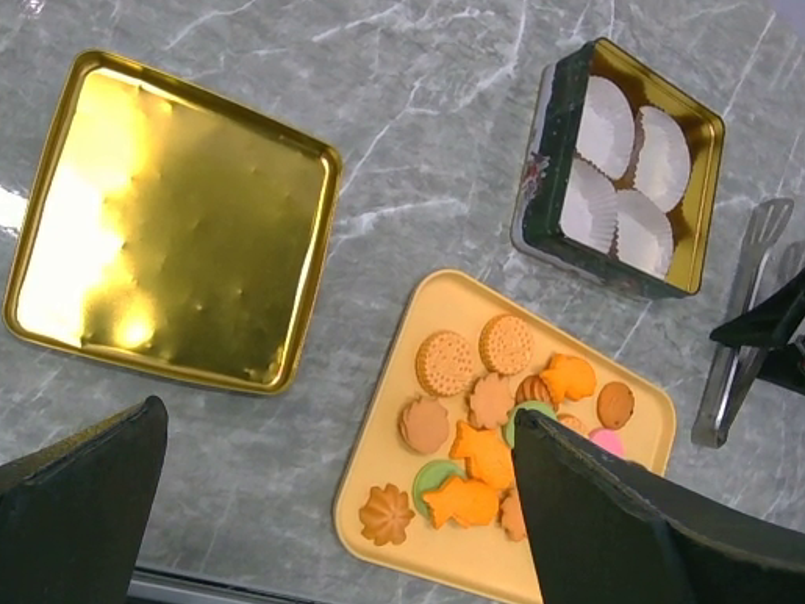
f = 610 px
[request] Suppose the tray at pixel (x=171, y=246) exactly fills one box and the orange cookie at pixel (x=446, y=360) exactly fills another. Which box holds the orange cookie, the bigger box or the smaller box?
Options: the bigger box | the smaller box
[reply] the smaller box
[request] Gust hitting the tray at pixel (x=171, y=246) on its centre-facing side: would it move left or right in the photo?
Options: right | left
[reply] left
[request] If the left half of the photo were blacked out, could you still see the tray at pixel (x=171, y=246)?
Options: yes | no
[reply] no
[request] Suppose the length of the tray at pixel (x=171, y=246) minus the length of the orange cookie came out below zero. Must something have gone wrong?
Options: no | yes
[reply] yes
